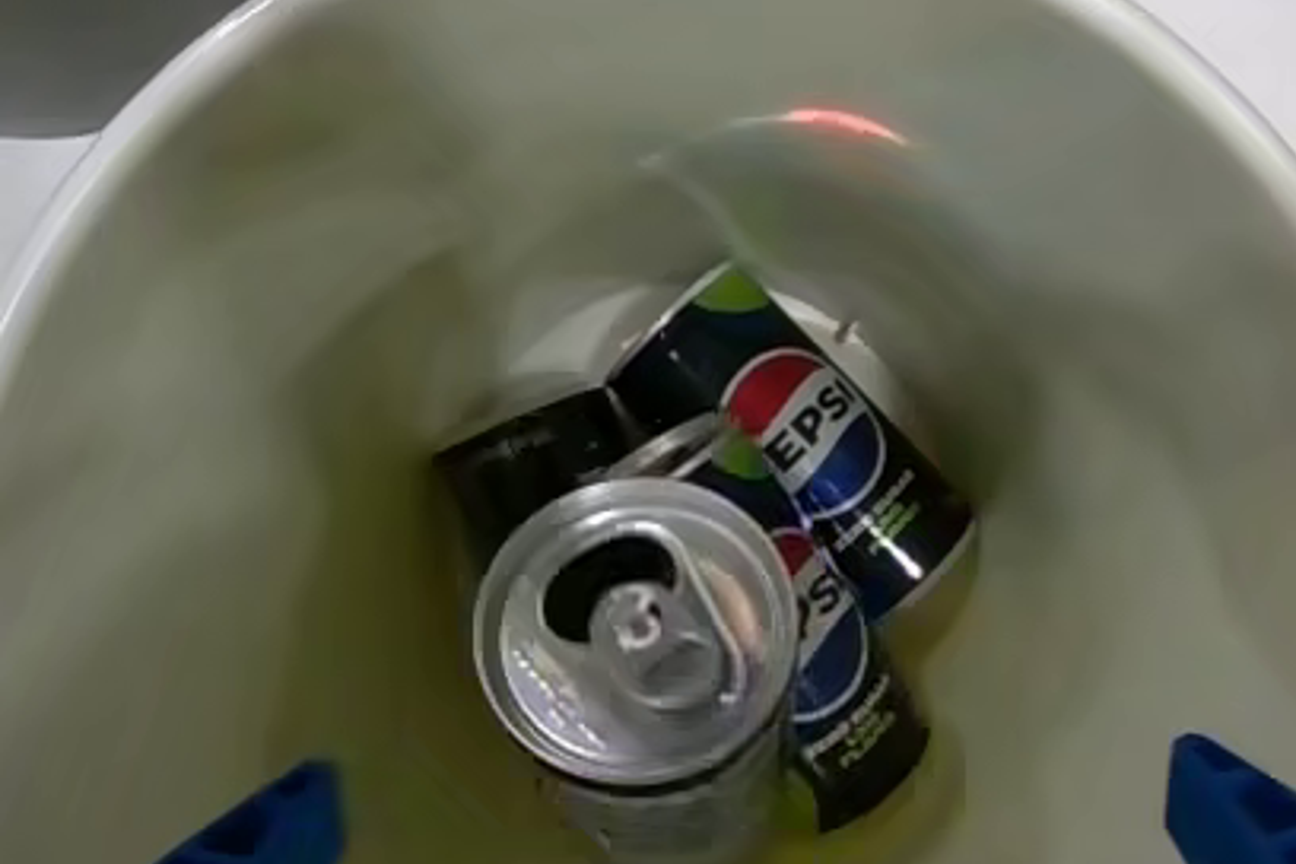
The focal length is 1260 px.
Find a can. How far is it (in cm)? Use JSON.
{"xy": [887, 519], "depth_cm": 34.3}
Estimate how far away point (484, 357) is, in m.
0.356
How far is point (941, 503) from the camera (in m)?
0.350
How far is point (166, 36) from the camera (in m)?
0.342
